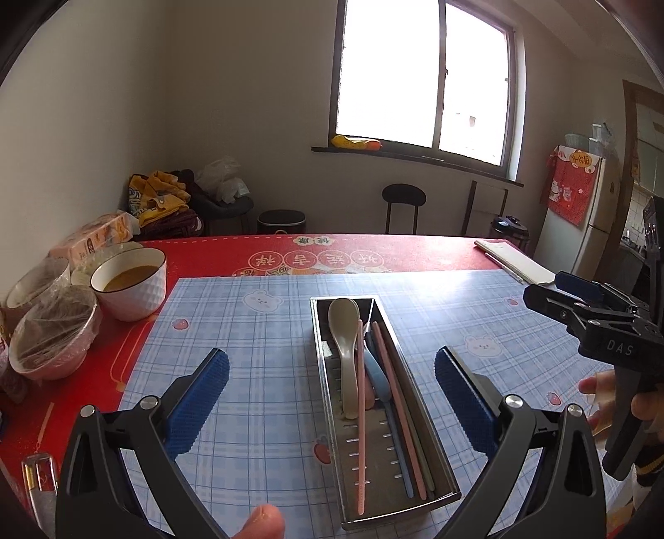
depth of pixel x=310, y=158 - 121.1 centimeters
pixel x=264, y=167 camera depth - 118.9 centimeters
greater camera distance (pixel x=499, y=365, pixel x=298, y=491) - pixel x=499, y=365
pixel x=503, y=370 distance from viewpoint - 28.5 centimeters
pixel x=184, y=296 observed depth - 39.3 centimeters
